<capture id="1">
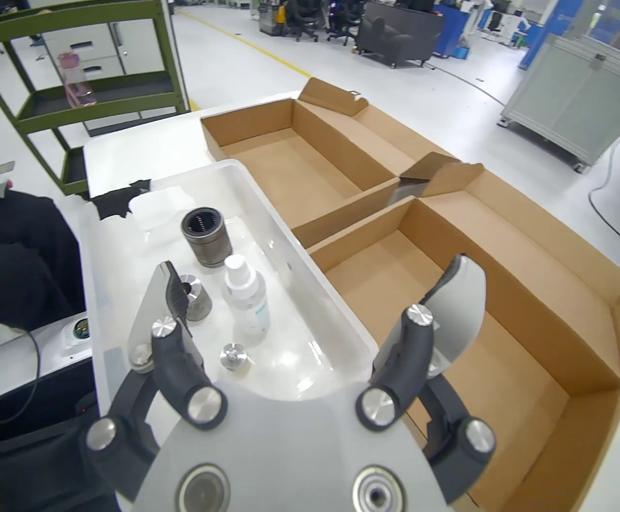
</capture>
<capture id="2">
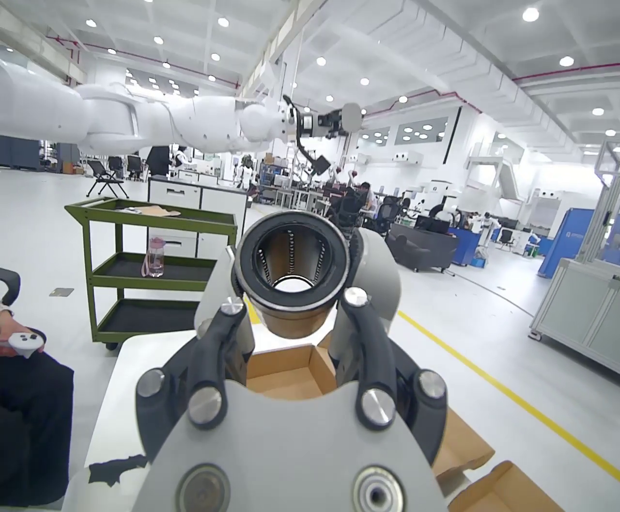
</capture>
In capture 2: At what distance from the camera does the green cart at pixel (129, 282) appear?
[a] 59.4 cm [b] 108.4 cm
[b]
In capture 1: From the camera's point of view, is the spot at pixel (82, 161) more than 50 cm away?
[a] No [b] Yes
[b]
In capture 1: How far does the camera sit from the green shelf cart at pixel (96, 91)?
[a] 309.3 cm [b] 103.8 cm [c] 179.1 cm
[b]
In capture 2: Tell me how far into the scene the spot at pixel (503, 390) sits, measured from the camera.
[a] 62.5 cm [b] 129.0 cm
[b]
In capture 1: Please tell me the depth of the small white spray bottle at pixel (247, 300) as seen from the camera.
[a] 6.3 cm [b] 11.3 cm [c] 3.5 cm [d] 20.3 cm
[d]
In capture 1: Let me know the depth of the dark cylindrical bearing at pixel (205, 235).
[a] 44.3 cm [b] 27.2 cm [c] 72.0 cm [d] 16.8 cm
[b]
